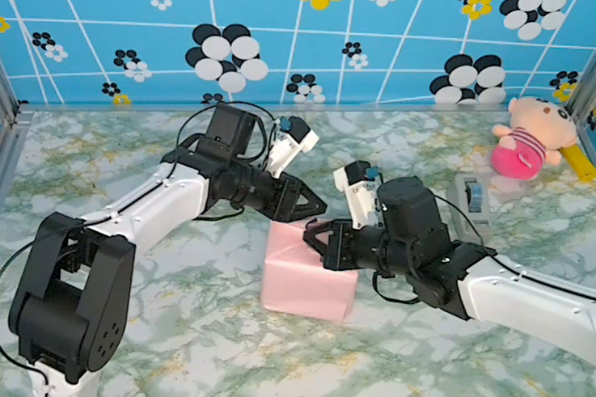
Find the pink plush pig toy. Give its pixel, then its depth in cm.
(537, 133), 109.5 cm
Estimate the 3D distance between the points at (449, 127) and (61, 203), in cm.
76.7
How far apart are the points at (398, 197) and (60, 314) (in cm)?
39.4
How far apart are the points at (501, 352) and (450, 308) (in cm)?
30.4
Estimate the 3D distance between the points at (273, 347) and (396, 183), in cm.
34.5
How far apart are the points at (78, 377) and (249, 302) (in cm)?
43.6
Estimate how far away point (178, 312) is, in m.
0.951
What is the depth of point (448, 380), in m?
0.880
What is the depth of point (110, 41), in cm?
115.1
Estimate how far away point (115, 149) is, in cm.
117.4
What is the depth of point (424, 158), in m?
1.152
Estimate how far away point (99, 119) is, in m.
1.214
